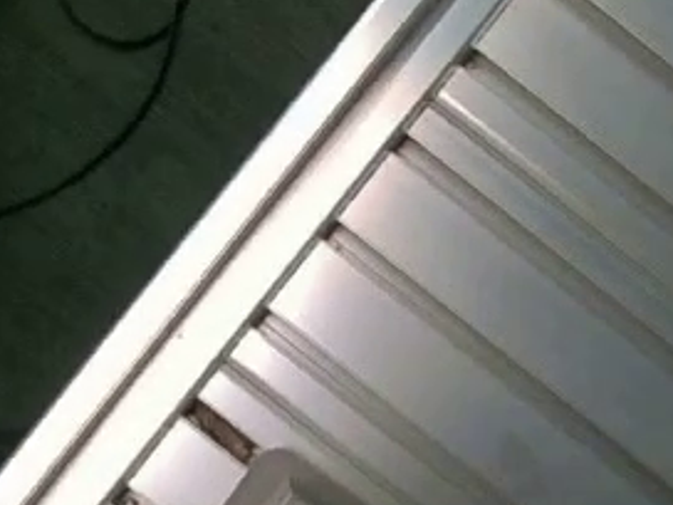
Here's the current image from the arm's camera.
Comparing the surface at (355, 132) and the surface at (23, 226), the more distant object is the surface at (23, 226).
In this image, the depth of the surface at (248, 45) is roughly 121.6 centimeters.
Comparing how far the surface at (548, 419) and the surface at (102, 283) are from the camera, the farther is the surface at (102, 283).
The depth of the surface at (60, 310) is 115.4 centimeters.
